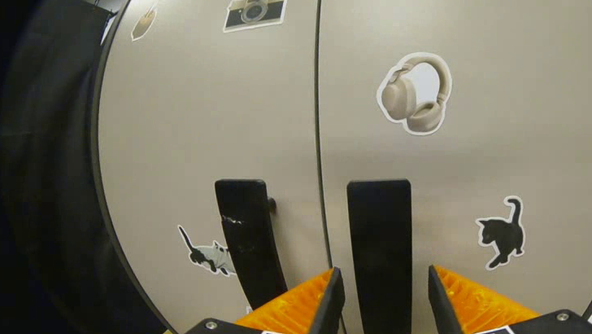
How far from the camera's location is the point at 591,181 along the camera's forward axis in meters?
0.10

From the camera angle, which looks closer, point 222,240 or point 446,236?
point 446,236

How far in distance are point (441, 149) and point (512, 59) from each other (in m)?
0.09

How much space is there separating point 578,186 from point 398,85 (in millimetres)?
171

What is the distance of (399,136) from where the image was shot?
0.15 meters

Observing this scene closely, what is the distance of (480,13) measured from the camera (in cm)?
11.8

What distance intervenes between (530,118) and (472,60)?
0.06m

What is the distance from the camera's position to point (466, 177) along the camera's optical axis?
13.9 centimetres

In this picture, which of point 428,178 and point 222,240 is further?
point 222,240

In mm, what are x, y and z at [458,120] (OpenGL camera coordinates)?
(99, 32, -136)

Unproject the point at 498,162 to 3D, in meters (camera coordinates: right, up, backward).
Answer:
(0.129, 0.001, -0.131)

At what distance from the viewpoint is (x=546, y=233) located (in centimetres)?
12.2

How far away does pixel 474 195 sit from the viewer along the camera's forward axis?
139 mm

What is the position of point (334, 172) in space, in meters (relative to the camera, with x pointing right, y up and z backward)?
(0.024, -0.004, -0.163)

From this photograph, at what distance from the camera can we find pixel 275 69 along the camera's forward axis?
16.6 cm

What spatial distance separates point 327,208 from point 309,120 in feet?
0.21

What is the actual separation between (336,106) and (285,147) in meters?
0.04

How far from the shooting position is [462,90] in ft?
0.43

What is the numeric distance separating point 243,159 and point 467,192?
153 mm

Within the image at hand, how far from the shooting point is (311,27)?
0.15 m
